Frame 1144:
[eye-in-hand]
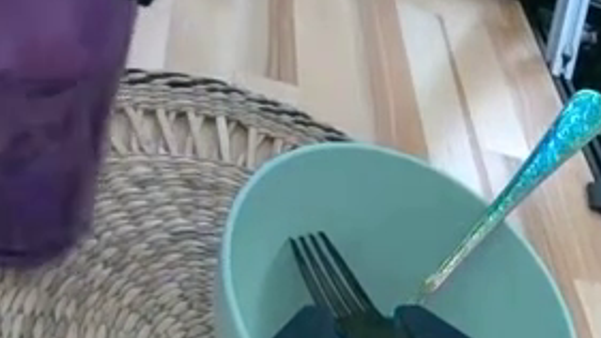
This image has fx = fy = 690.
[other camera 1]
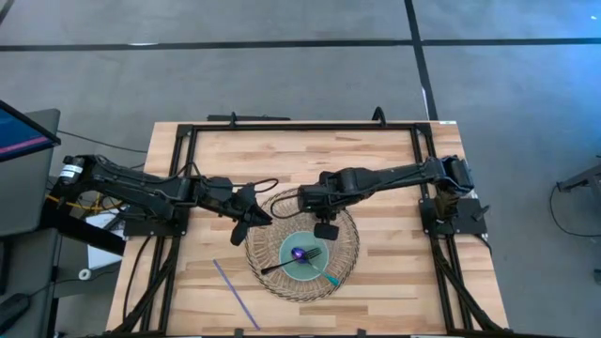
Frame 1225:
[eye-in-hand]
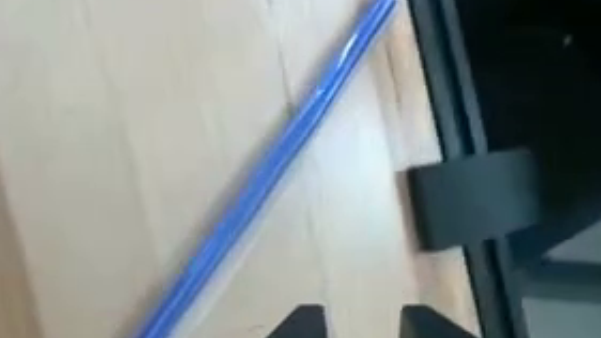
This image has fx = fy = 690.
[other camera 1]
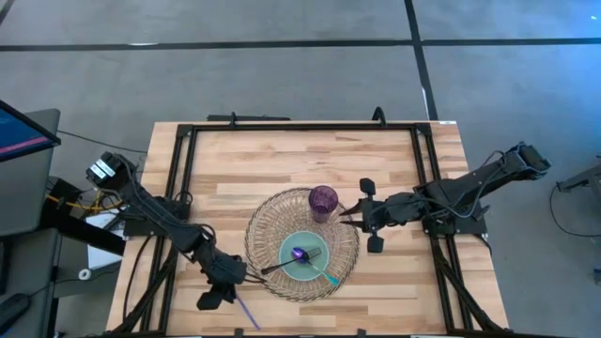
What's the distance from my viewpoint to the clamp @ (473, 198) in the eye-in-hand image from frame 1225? About 21.1 centimeters.
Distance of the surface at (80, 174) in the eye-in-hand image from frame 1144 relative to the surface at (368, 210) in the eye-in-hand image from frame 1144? About 13.2 centimeters.
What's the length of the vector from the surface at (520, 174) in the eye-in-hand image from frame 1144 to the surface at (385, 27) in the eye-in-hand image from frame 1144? About 26.4 centimeters.
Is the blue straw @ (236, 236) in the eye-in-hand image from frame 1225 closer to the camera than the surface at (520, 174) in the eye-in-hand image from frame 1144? Yep.
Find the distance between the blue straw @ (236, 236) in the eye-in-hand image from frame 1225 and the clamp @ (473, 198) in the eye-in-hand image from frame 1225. About 8.1 centimeters.
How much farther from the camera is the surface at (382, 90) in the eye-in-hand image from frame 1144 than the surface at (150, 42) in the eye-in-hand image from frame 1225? 32.5 centimeters.
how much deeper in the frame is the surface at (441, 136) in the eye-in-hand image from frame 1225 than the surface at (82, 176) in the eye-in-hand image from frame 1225 About 6.8 centimeters.
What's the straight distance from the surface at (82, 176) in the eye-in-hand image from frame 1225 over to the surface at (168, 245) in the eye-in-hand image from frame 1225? About 2.5 centimeters.
